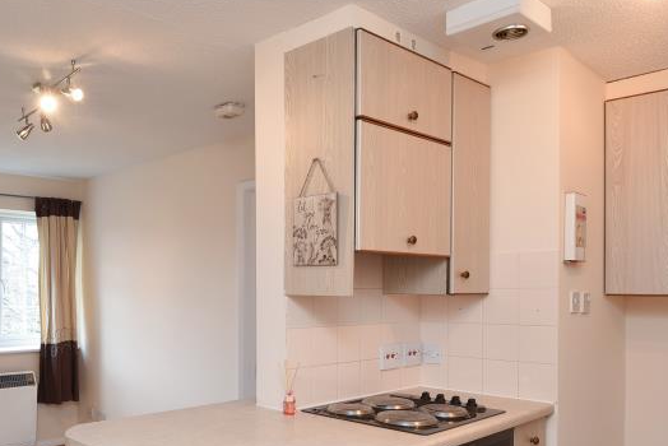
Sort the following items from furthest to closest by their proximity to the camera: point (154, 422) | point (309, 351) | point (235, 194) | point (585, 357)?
point (235, 194) → point (585, 357) → point (309, 351) → point (154, 422)

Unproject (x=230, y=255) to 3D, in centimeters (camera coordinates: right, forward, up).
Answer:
(-73, 422, -23)

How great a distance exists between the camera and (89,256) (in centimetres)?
537

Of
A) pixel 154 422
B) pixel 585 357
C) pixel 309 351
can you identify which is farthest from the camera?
pixel 585 357

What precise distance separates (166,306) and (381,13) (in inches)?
118

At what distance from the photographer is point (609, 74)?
319 cm

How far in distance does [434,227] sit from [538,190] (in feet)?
1.74

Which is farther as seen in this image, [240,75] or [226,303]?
[226,303]

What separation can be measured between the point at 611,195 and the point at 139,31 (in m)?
2.23

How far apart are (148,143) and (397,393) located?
2471 mm

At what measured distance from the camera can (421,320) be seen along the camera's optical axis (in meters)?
3.09

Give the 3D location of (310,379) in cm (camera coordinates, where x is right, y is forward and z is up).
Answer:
(-10, 242, -62)

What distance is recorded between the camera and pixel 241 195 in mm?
4168

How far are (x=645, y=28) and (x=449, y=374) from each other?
157 centimetres

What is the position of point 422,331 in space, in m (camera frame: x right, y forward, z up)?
(0.41, 3.08, -0.53)

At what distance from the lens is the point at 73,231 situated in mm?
5243

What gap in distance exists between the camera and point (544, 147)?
2.81 m

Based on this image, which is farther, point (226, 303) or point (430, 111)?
point (226, 303)

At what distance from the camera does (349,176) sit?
2221 mm

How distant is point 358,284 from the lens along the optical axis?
2.70 metres

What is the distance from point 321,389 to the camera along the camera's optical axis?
8.08 ft

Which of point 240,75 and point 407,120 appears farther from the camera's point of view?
point 240,75

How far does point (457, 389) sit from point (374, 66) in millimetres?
1505
